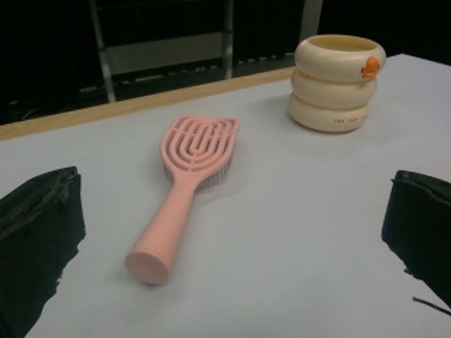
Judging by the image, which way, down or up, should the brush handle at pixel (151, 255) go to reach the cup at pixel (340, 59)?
up
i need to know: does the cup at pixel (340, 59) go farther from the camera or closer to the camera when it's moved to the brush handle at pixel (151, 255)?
closer
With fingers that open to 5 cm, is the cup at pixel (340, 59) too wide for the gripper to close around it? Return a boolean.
true
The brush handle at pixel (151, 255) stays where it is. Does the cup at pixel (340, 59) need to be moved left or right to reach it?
left
